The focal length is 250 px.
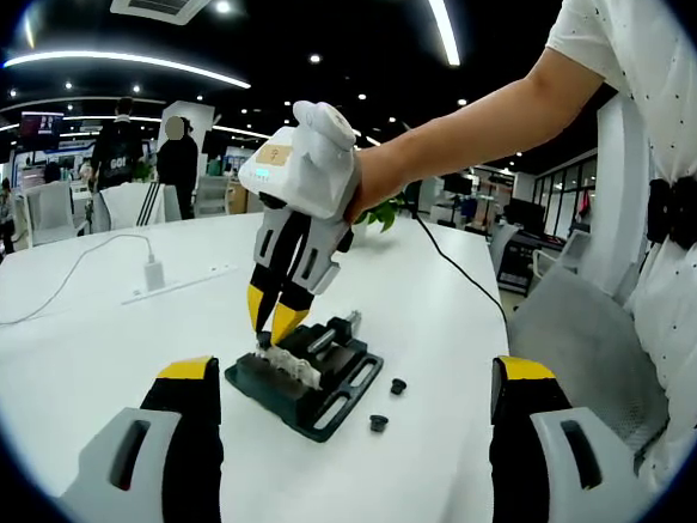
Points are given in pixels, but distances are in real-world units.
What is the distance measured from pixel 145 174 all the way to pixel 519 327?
3.676 metres

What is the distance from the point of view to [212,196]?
282.2 centimetres

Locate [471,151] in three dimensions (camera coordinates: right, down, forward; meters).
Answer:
(0.119, -0.105, 0.206)

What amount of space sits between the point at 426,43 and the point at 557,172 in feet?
13.938

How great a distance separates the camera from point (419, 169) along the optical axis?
0.216m

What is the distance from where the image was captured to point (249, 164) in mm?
148

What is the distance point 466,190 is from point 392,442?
201.96 inches

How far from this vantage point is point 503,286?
2.613 meters

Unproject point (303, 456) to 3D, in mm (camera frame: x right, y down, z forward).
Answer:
(-39, 169, 169)

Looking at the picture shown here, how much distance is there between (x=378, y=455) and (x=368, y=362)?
0.141 metres

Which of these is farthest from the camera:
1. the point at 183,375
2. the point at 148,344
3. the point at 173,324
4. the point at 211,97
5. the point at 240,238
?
the point at 211,97

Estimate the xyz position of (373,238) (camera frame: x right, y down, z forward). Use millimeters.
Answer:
(106, -96, 1066)

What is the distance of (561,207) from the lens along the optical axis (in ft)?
12.713

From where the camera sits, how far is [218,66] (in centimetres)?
303.0

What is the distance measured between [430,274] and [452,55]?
3005 mm

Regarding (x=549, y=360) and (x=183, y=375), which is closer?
(x=183, y=375)

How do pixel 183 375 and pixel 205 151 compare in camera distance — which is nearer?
pixel 183 375

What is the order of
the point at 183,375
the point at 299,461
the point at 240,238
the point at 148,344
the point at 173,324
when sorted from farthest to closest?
the point at 240,238
the point at 173,324
the point at 148,344
the point at 299,461
the point at 183,375

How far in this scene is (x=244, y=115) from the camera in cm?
535.3

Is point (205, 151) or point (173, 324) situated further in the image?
point (205, 151)

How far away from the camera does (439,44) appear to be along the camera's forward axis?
2.161m

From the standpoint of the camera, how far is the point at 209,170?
11.141ft

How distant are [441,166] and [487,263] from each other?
0.839 m
